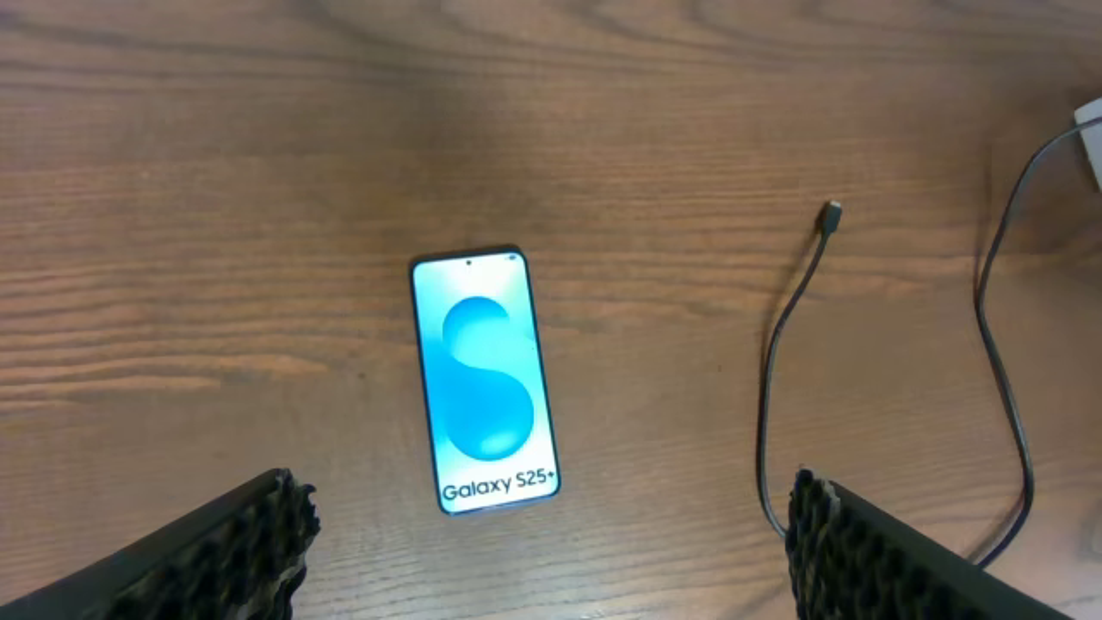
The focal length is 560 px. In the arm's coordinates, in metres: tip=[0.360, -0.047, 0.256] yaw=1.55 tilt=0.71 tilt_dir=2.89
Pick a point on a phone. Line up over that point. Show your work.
Phone: pixel (491, 431)
Where the gripper would land: (472, 460)
Gap right in the picture: about 0.011 m
Gap up in the picture: about 0.017 m
Picture right, in the arm's axes = (cos(yaw), sin(yaw)) = (cos(1.55), sin(1.55)) = (0.021, 1.000)
Picture up, in the arm's axes = (-sin(yaw), cos(yaw)) = (-1.000, 0.021)
Move = gap right * picture right + gap up * picture up = 0.011 * (0.021, 1.000) + 0.017 * (-1.000, 0.021) = (-0.017, 0.011) m
Goal = tip + move = (0.360, -0.047) + (-0.017, 0.011) = (0.343, -0.036) m
Length of the move = sqrt((-0.017)^2 + 0.011^2) = 0.02025 m
Already lined up (within 0.02 m)? 0.02025 >= 0.02, so no
